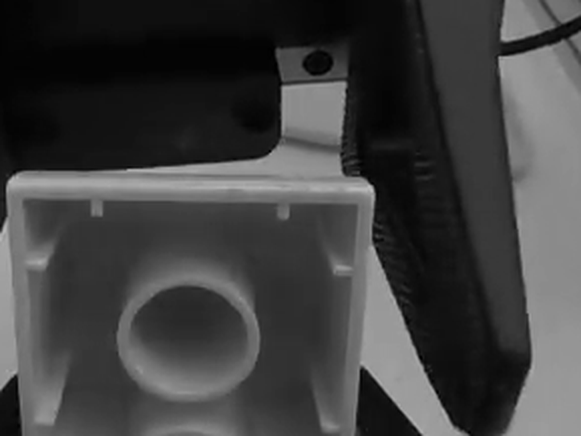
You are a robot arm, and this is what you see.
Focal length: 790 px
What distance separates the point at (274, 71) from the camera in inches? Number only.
5.5
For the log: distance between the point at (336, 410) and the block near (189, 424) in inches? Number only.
0.5
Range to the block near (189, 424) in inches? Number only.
2.9
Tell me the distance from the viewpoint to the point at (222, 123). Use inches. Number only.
5.7
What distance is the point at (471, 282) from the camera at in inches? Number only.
3.1
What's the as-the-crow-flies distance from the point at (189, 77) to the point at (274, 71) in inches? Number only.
0.6
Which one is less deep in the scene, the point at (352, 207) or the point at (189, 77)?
point at (352, 207)
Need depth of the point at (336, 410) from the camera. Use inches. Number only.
3.1
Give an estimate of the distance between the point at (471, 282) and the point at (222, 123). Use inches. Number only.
3.0
